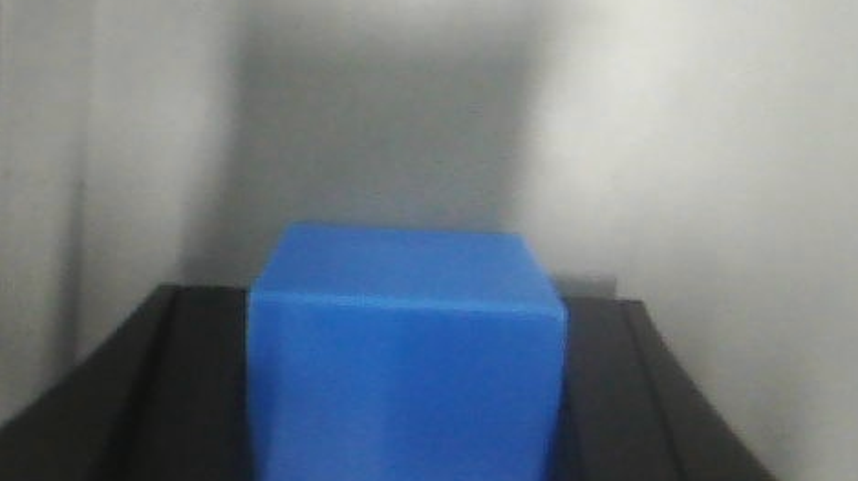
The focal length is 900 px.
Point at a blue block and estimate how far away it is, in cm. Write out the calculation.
Location: (405, 350)
Opposite edges: (249, 402), (554, 419)
Span in pixels = √((554 − 249)² + (419 − 402)²) = 305 px
True span ≈ 3.5 cm
Depth = focal length × true span / span in pixels = 900 × 3.5 / 305 = 10.3 cm
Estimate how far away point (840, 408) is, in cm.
13.8
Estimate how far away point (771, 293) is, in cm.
13.4
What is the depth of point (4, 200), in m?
0.13
